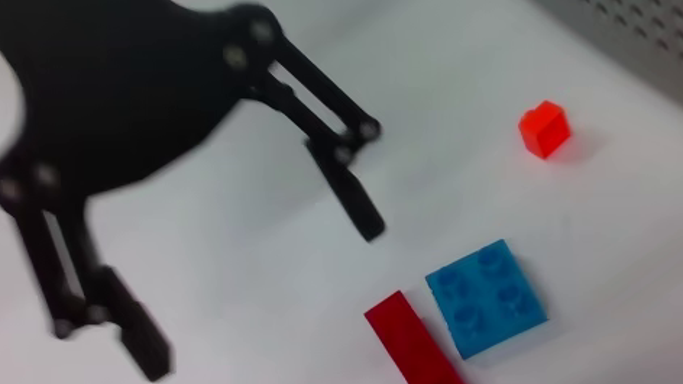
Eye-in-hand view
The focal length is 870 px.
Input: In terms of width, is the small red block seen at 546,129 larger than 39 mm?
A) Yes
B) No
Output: B) No
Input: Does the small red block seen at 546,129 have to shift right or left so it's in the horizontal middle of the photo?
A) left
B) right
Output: A) left
